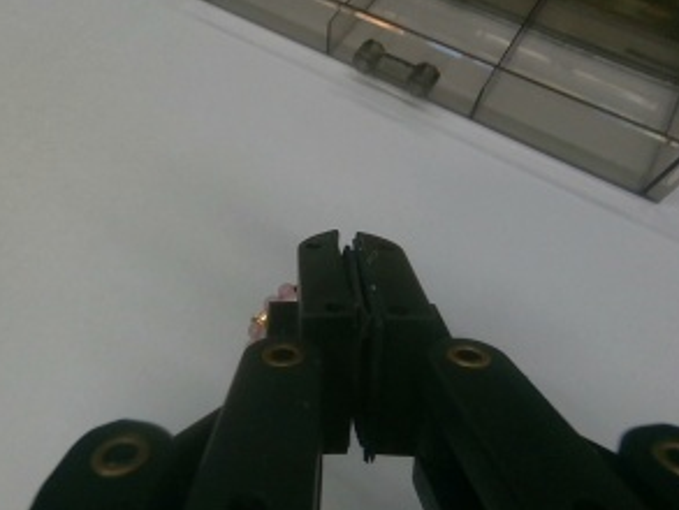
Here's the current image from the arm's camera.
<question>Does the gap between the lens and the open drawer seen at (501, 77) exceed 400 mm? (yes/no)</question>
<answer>no</answer>
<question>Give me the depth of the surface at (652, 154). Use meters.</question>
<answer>0.192 m</answer>
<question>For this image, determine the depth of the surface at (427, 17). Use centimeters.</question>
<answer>24.9 cm</answer>
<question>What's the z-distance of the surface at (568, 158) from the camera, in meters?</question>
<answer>0.211 m</answer>
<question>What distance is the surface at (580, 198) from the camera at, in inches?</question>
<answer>8.2 in</answer>
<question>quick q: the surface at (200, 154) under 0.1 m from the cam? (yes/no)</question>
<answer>no</answer>
